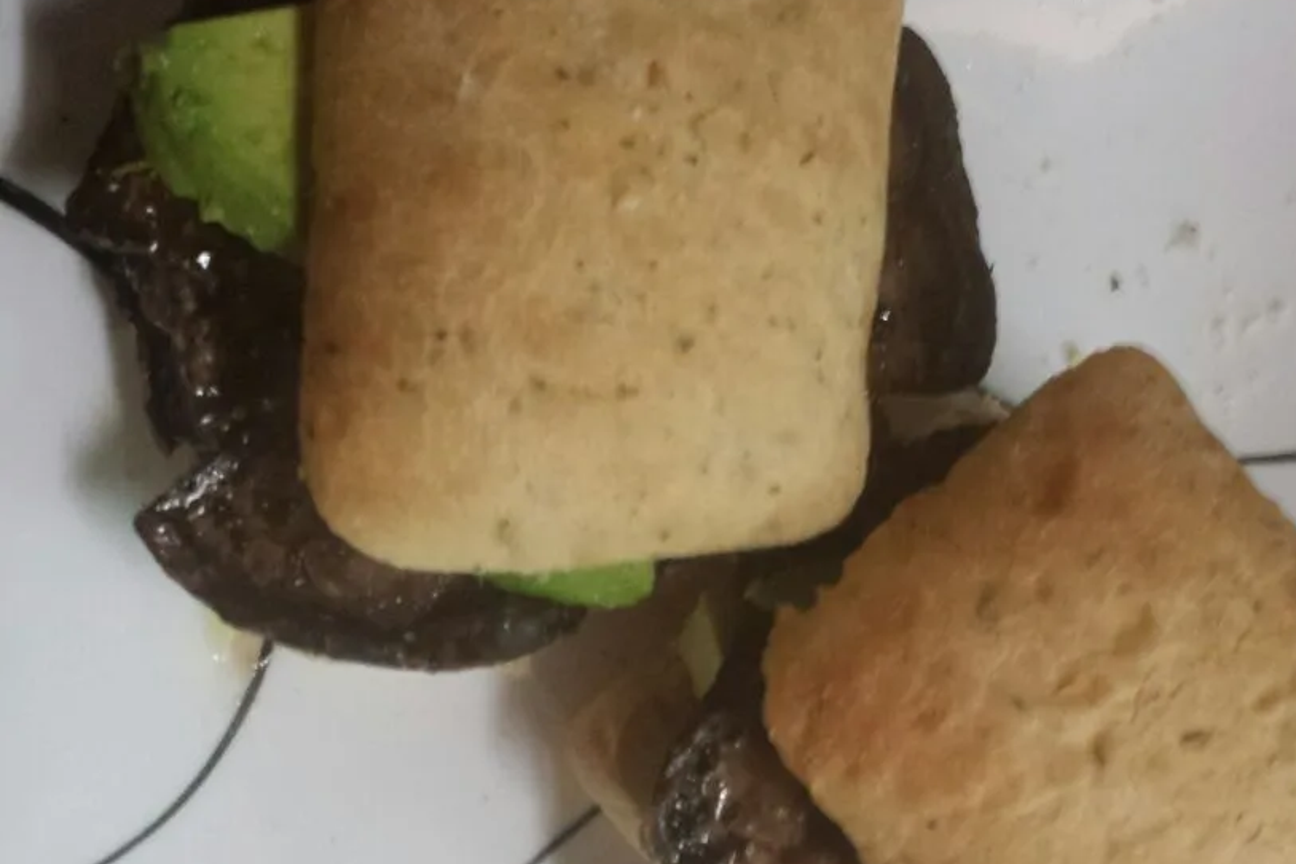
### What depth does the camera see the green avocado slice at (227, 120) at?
0.30 metres

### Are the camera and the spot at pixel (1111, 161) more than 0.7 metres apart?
No

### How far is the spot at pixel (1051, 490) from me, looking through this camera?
0.32 metres

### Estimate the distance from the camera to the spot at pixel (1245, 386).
0.38 metres

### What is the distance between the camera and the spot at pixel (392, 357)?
0.29 metres

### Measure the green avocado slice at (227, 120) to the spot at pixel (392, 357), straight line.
0.04 metres

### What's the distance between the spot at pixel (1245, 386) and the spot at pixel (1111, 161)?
0.05 metres

